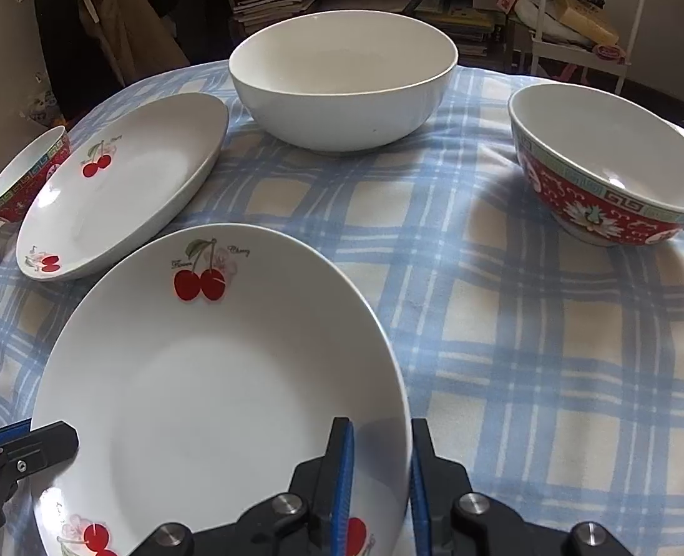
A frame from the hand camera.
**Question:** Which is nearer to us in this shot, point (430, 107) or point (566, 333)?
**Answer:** point (566, 333)

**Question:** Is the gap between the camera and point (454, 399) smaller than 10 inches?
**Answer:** Yes

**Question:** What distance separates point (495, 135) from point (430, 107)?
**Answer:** 1.9 inches

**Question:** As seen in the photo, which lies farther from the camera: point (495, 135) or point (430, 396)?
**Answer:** Point (495, 135) is further away.

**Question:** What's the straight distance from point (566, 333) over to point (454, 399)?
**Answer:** roughly 2.2 inches

